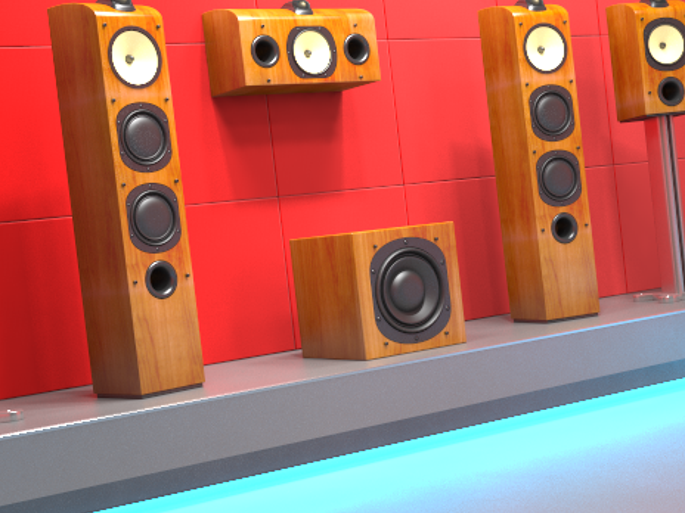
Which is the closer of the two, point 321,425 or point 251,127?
point 321,425

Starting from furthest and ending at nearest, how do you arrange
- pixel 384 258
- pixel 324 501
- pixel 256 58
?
1. pixel 256 58
2. pixel 384 258
3. pixel 324 501

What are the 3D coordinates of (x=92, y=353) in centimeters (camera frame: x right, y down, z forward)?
(-66, 26, 349)

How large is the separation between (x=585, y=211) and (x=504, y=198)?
0.27 meters

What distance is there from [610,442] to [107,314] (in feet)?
4.41

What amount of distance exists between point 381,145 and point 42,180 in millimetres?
1206

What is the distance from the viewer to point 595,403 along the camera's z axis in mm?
4036

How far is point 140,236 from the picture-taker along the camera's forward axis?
3.37 metres

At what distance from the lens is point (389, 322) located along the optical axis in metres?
3.69

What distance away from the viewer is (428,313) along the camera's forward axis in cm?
377

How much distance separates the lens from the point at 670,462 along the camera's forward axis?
303 cm

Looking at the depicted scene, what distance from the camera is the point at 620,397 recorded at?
4.10m

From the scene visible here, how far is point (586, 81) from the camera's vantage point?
4.98 meters

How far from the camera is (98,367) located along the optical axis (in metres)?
3.47

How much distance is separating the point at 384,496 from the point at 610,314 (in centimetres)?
148

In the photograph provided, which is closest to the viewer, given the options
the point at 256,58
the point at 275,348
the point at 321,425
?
the point at 321,425

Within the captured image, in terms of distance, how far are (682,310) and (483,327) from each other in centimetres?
64

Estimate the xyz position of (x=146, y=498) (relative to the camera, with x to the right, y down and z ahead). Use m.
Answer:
(-0.49, 0.61, 3.31)

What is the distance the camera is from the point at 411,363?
352 cm

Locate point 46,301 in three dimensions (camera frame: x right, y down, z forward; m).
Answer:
(-0.86, 0.13, 3.80)

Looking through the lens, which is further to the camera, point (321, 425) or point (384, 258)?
point (384, 258)

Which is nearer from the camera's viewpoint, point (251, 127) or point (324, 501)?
point (324, 501)

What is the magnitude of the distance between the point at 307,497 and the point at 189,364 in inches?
21.6
